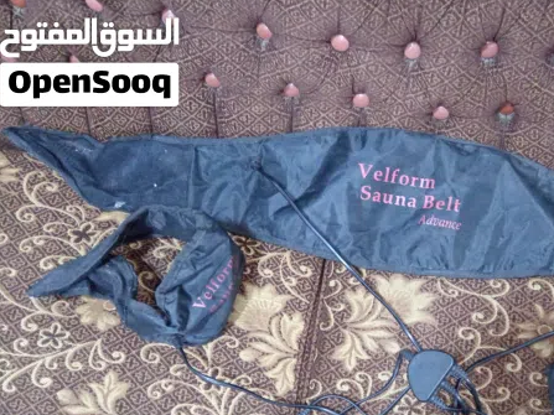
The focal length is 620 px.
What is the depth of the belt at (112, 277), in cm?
80.6
